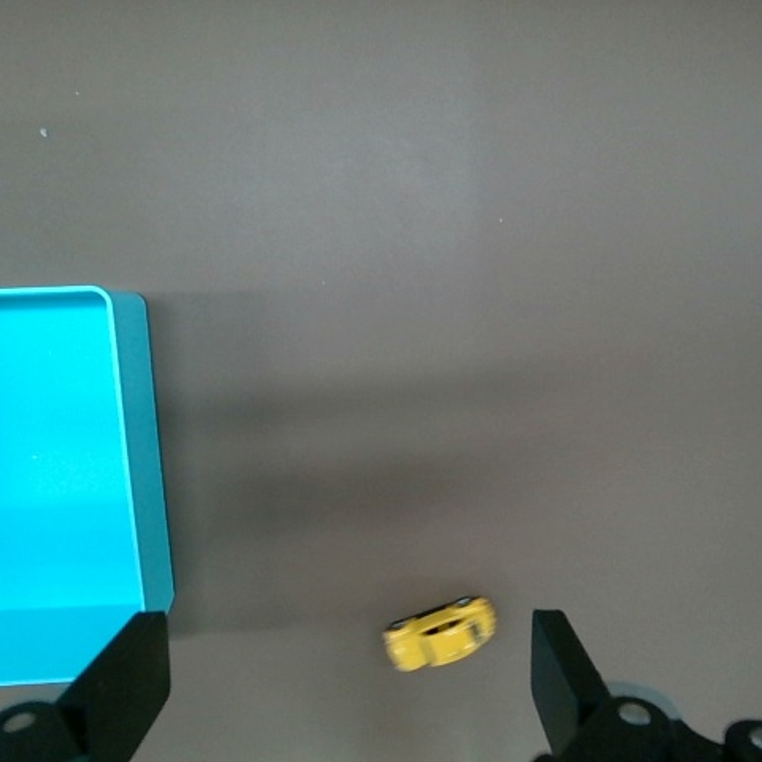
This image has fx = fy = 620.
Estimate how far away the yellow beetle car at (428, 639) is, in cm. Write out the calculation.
Actual size ≈ 11.0 cm
Edges: (389, 654), (494, 616)
Size in pixels = √((494 − 389)² + (654 − 616)²) = 112 px
Distance = focal length × actual size ÷ size in pixels = 620 × 11.0 ÷ 112 = 60.9 cm
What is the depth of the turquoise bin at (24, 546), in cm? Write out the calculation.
Actual size ≈ 32.9 cm
Edges: (14, 289), (26, 683)
Size in pixels = √((26 − 14)² + (683 − 289)²) = 394 px
Distance = focal length × actual size ÷ size in pixels = 620 × 32.9 ÷ 394 = 51.8 cm
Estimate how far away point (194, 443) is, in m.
0.567
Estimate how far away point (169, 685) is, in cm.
15.1
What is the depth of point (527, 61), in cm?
51.3
